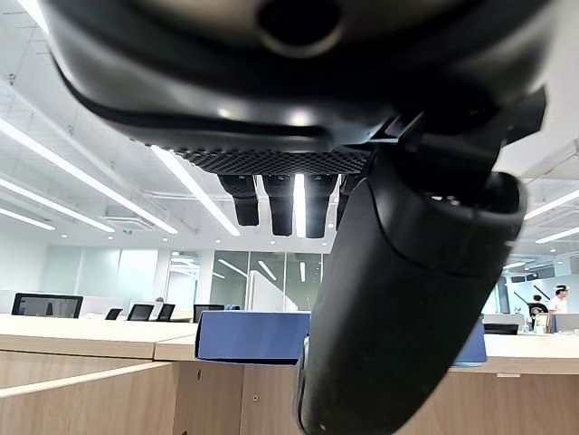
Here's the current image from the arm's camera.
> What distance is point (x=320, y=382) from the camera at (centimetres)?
8.2 centimetres
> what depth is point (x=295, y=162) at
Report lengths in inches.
3.1 inches
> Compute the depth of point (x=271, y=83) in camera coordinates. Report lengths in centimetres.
4.9 centimetres
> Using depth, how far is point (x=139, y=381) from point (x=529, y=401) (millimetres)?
588 millimetres
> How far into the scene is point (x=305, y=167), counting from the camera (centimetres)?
7.9 centimetres
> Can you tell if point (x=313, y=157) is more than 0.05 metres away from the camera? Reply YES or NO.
YES
